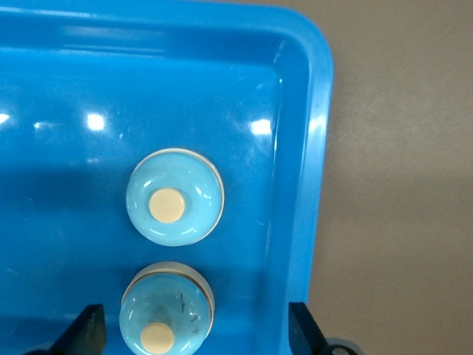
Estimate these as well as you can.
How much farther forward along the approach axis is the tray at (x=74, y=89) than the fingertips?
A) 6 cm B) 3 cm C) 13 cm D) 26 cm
A) 6 cm
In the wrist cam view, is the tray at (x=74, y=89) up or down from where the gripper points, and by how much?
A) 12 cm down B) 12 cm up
B) 12 cm up
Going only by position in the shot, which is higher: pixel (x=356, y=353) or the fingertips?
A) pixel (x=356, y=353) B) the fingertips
B) the fingertips
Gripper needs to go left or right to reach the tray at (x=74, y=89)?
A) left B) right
A) left
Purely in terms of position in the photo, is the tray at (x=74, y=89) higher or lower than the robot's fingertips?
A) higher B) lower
A) higher
